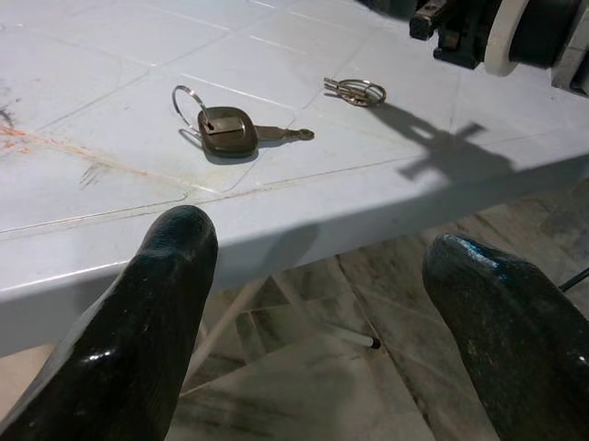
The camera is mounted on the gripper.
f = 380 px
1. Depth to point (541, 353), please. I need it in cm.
That's 6.1cm.
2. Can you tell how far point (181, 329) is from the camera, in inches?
Maybe 2.9in.
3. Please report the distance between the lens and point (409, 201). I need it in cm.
Maybe 23.0cm.
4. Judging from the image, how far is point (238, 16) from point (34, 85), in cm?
I get 22.8cm.
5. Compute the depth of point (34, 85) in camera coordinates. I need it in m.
Its depth is about 0.233m.
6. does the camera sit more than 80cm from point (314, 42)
no
